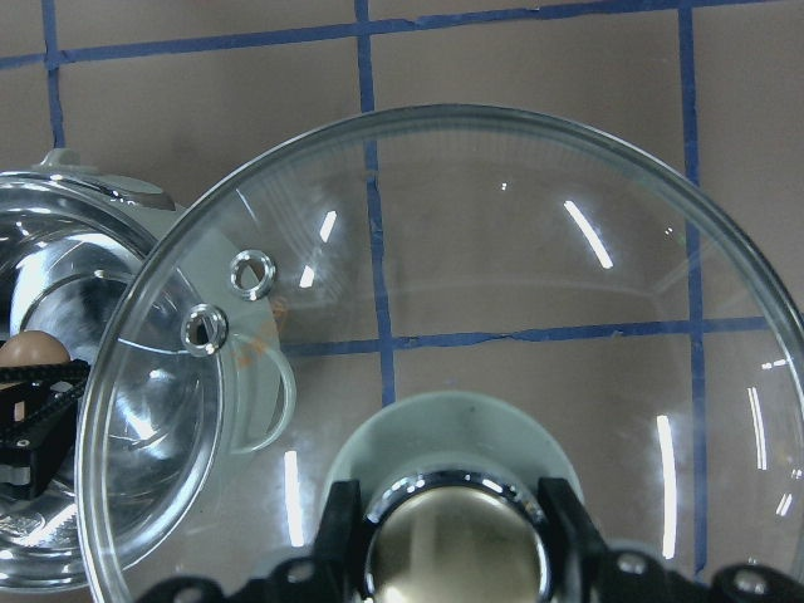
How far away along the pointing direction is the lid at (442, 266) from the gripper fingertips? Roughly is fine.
Roughly 29 centimetres.

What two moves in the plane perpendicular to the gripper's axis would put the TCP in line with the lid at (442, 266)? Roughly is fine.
Right by 2 centimetres; up by 5 centimetres.

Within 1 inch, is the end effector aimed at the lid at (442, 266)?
no

